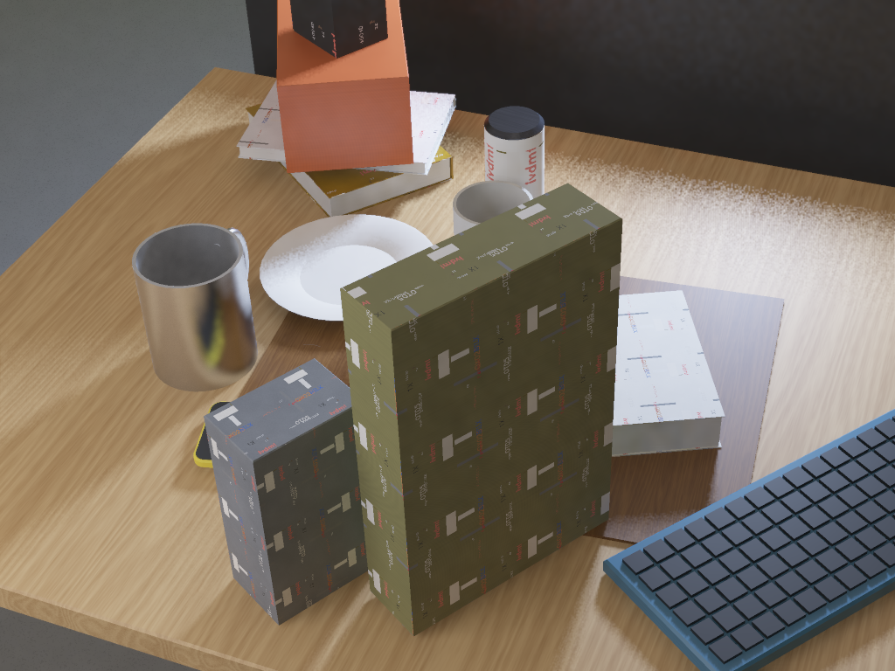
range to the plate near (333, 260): 4.6 ft
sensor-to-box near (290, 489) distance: 3.3 ft
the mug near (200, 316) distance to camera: 4.0 ft
